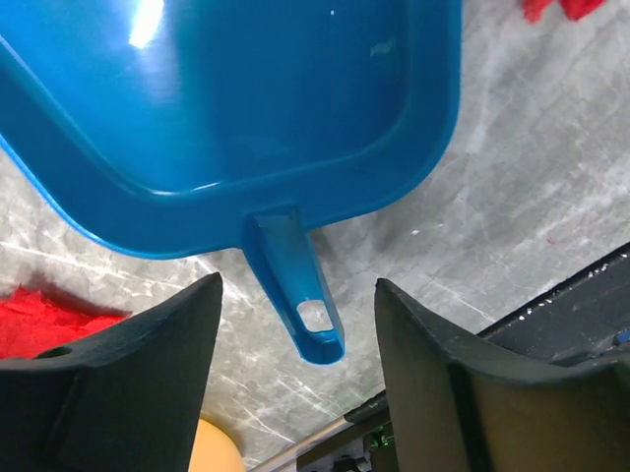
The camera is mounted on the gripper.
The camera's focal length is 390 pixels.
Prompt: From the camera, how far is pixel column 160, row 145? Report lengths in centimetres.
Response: 12.1 cm

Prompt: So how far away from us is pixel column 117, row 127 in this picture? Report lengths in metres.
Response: 0.116 m

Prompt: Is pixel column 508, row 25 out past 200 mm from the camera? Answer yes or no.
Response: no

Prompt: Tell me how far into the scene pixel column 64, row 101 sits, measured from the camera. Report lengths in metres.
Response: 0.110 m

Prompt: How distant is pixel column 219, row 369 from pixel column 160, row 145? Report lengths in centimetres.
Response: 14.2 cm

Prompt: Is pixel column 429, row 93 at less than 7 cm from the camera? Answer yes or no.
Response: no

